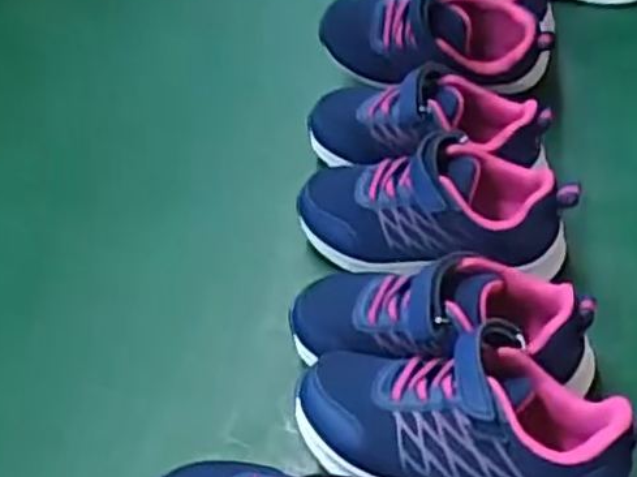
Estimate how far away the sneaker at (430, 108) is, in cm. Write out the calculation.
Opposite edges: (308, 115), (552, 115)
Physical span across the line of sight: about 16.6 cm
Apparent span = 552 - 308 = 244 px
Focal length: about 870 px
Depth = focal length * physical span / apparent span = 870 * 16.6 / 244 = 59.2 cm
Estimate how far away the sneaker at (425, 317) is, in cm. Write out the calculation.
Opposite edges: (290, 309), (590, 342)
Physical span across the line of sight: about 16.7 cm
Apparent span = sqrt((590 - 290)^2 + (342 - 309)^2) = 302 px
Depth = focal length * physical span / apparent span = 870 * 16.7 / 302 = 48.1 cm
